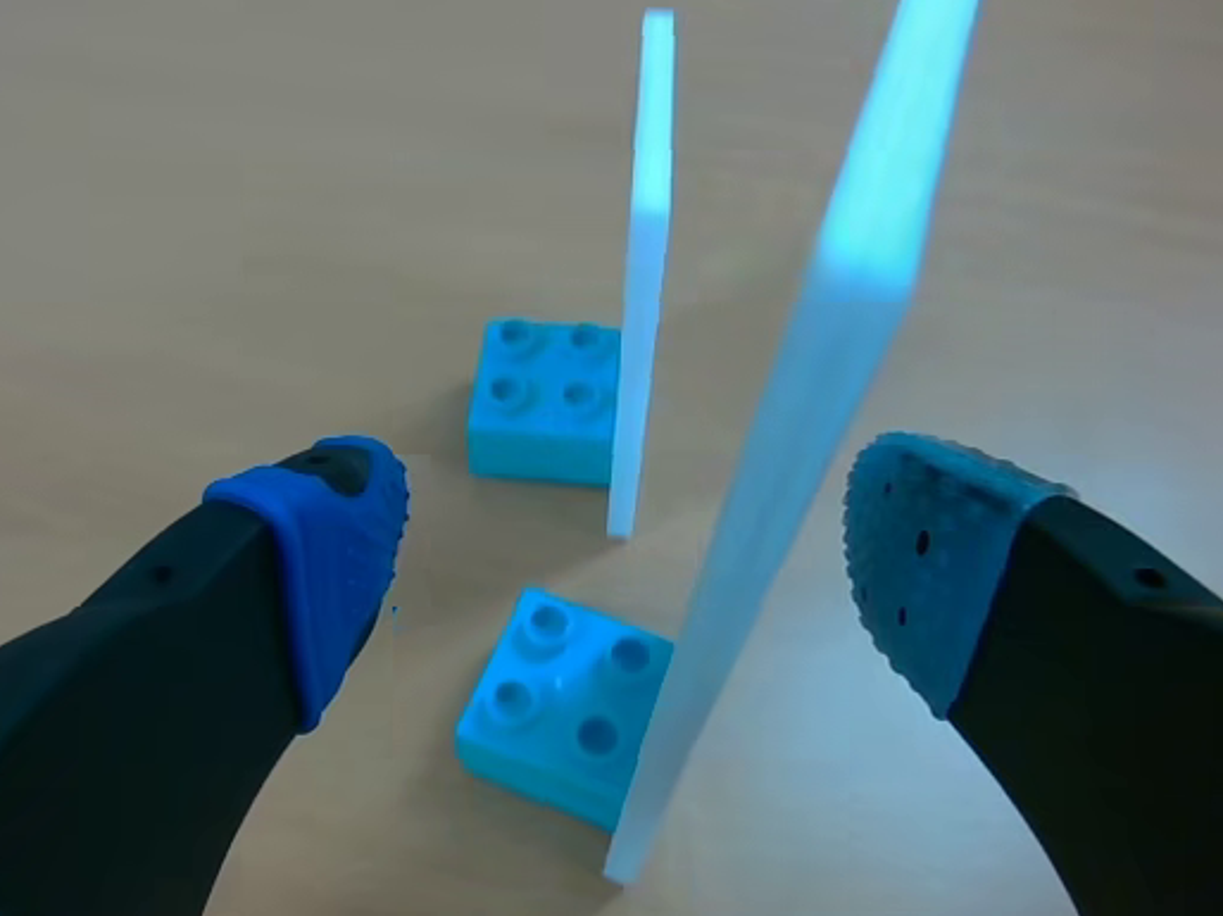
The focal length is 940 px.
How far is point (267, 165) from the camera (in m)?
0.267
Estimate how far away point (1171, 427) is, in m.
0.225
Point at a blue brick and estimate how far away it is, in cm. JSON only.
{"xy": [557, 714], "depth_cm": 16.3}
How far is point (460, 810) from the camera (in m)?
0.169
